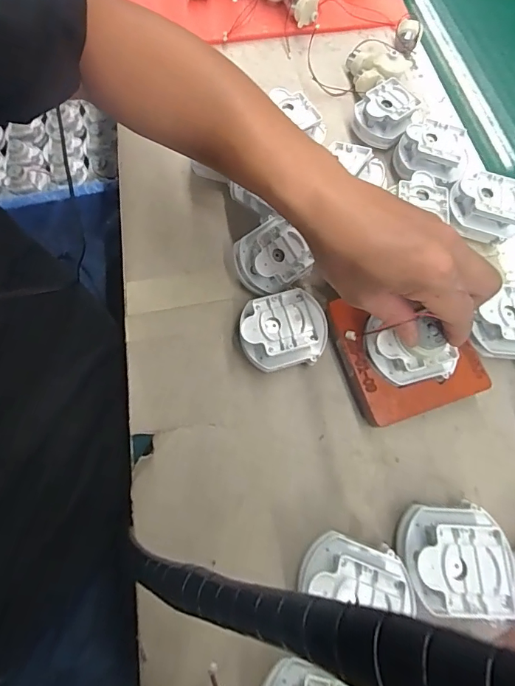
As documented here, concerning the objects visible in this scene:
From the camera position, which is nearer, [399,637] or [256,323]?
[399,637]

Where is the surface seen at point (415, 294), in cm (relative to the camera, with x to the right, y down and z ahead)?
(9.3, -3.2, 26.0)

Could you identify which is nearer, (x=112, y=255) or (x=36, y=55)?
(x=36, y=55)

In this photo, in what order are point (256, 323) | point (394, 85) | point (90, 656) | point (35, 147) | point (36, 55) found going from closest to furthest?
point (36, 55)
point (256, 323)
point (394, 85)
point (90, 656)
point (35, 147)

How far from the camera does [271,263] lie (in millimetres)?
347

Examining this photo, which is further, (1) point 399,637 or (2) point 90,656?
(2) point 90,656

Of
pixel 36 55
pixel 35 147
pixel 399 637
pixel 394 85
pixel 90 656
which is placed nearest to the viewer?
pixel 399 637

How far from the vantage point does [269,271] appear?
1.137 feet

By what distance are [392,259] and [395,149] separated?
0.780ft

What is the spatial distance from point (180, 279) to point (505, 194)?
309 millimetres

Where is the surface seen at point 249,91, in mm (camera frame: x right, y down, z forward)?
(-5, -168, 252)

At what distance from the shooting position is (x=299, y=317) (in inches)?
13.62

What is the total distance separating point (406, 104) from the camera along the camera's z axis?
0.387 metres

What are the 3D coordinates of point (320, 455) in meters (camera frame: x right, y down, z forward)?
(0.048, 0.077, 0.377)

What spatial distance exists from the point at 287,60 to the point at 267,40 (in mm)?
37

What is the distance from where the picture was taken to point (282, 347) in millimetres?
340

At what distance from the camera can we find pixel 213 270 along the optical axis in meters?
0.398

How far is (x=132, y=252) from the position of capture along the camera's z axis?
1.301 feet

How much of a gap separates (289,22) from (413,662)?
565mm

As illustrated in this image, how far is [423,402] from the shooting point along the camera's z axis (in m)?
0.364

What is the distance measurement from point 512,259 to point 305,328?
0.748 ft

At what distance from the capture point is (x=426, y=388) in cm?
36.5

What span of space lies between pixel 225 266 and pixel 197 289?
3.4 cm
